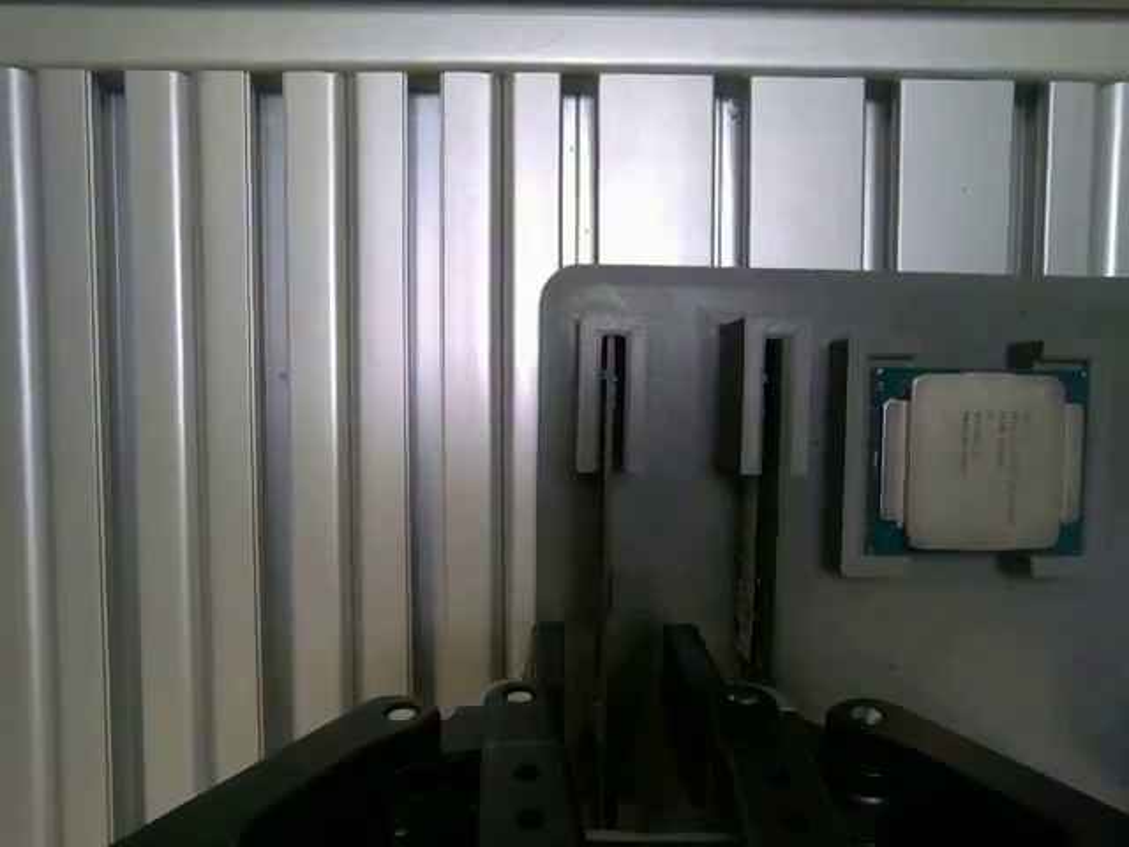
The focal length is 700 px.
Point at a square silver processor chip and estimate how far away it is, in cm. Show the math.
Pixel: (985, 433)
Edges: (986, 373), (986, 549)
Span in the image = 549 - 373 = 176 px
True span ≈ 4.2 cm
Depth = focal length * true span / span in the image = 700 * 4.2 / 176 = 16.7 cm
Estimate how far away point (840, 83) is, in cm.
18.2
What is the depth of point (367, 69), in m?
0.181
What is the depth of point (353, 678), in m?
0.188
